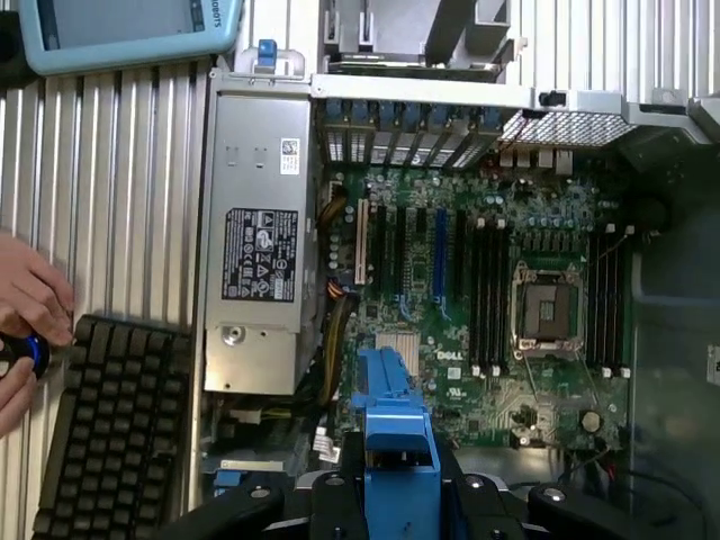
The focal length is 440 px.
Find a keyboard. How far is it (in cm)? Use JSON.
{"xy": [113, 429], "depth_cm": 43.9}
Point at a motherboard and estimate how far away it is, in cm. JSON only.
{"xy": [495, 282], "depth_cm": 46.1}
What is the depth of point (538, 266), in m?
0.46
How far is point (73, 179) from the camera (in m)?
0.48
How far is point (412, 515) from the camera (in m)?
0.10
